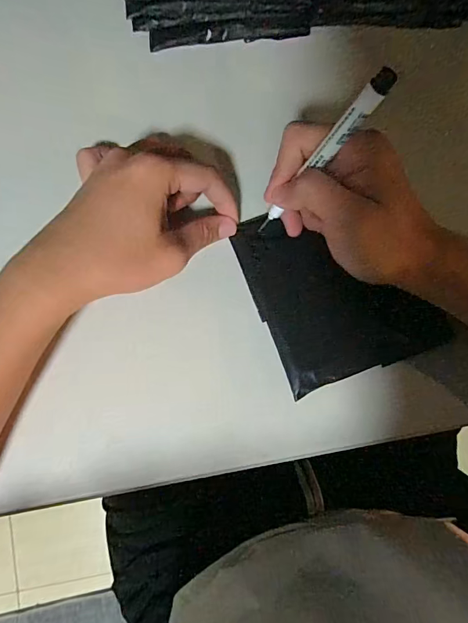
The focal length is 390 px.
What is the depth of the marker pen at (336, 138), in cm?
23.0
